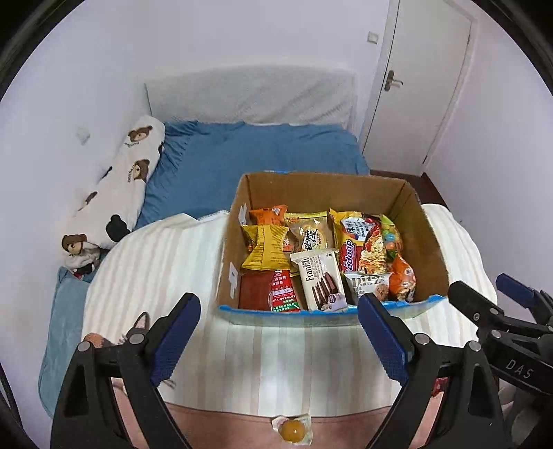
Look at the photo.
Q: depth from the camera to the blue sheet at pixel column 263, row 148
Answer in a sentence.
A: Its depth is about 1.311 m.
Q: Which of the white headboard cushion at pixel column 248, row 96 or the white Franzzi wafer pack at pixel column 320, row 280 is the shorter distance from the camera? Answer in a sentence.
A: The white Franzzi wafer pack is closer to the camera.
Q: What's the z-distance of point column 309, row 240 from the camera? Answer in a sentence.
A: I'd estimate 0.375 m.
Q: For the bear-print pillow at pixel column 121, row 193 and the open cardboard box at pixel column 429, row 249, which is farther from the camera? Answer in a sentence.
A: It would be the bear-print pillow.
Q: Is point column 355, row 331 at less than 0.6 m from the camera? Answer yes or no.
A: yes
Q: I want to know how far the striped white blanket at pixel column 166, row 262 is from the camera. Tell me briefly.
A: Maybe 0.378 m.
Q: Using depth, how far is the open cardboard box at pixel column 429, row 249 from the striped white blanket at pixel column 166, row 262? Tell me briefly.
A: ~0.485 m
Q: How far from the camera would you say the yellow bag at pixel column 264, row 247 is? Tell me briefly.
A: 0.356 m from the camera.
